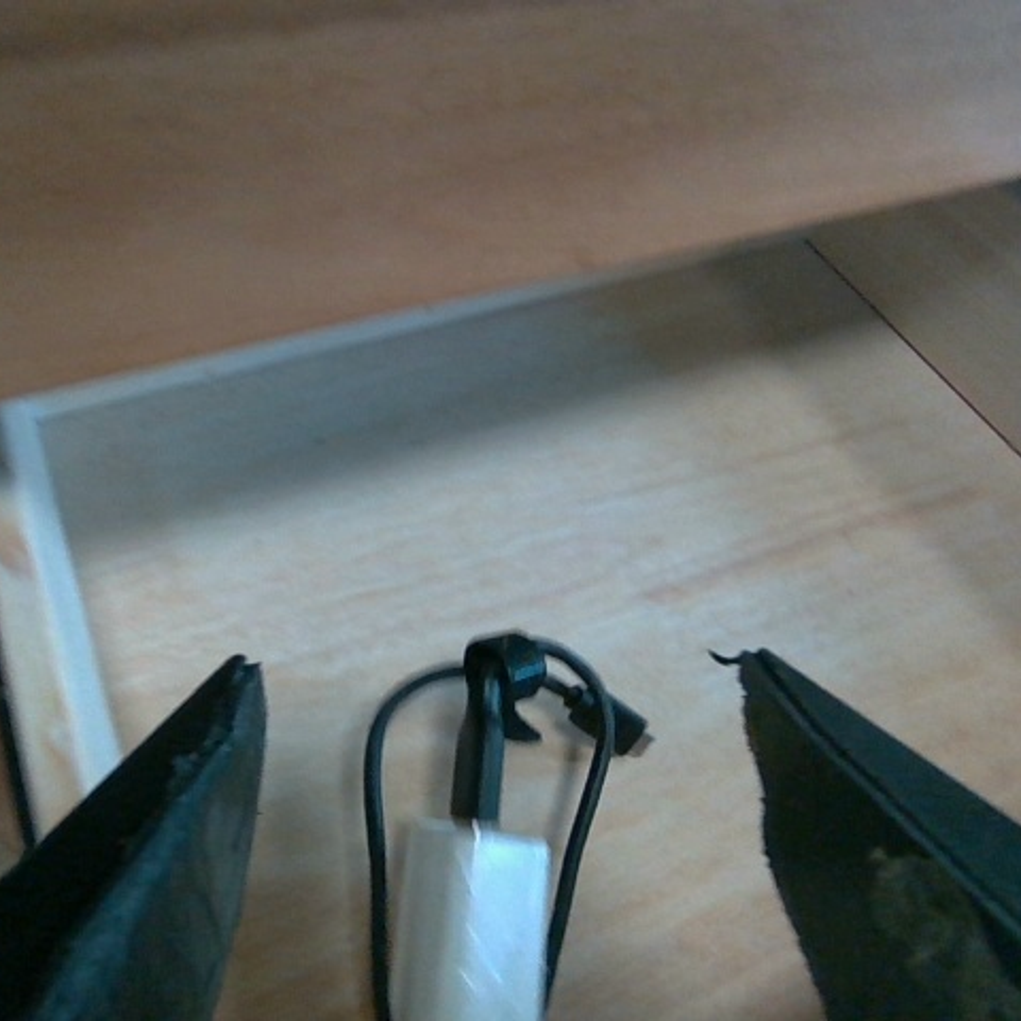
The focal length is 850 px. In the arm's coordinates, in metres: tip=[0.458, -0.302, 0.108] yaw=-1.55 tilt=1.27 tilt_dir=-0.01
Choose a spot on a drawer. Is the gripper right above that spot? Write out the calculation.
Drawer: at (649, 469)
Where the gripper would land: (384, 998)
Error right in the picture ~ 0.096 m
Error up in the picture ~ 0.180 m
Picture right, in the arm's axes = (cos(yaw), sin(yaw)) = (cos(-1.55), sin(-1.55)) = (0.021, -1.000)
Picture up, in the arm's axes = (-sin(yaw), cos(yaw)) = (1.000, 0.021)
Move = error right * picture right + error up * picture up = 0.096 * (0.021, -1.000) + 0.180 * (1.000, 0.021) = (0.182, -0.092) m
Target = tip + move = (0.458, -0.302) + (0.182, -0.092) = (0.640, -0.394) m
Length of the move = sqrt(0.182**2 + (-0.092)**2) = 0.204 m
Lined up (within 0.02 m)? 0.204 >= 0.02, so no
